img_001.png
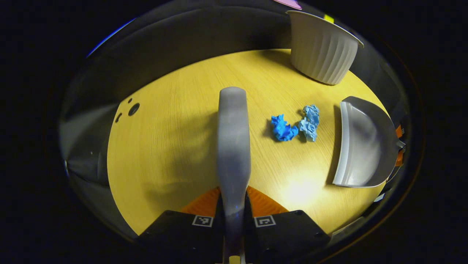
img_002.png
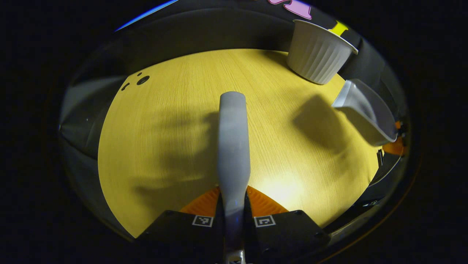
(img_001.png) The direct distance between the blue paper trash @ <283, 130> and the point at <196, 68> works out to 30 cm.
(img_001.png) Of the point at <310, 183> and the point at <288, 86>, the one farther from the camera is the point at <288, 86>.
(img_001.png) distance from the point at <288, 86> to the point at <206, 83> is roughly 19 cm
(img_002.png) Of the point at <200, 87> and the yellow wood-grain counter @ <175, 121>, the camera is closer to the yellow wood-grain counter @ <175, 121>.
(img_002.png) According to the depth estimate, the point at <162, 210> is 13 cm from the camera.
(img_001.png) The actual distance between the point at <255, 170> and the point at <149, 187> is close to 19 cm.
